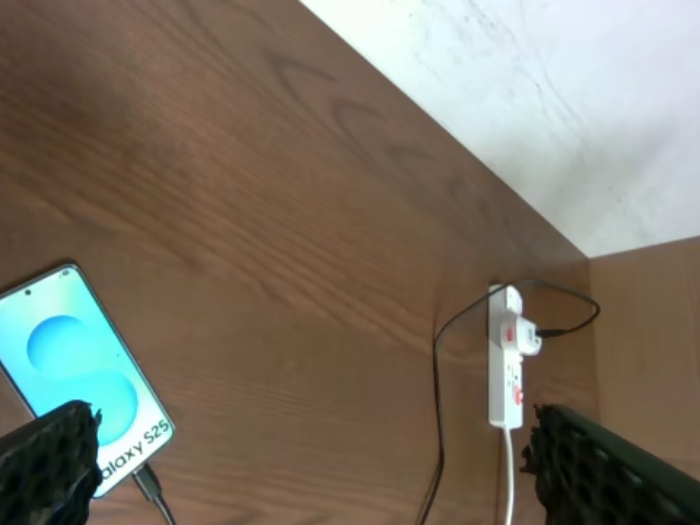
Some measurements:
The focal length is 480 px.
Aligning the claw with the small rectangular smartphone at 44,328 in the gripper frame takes 0.17 m left and 0.10 m down.
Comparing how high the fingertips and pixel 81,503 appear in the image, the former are higher.
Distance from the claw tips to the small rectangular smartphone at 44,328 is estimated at 0.27 m.
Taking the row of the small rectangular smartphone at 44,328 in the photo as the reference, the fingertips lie below it.
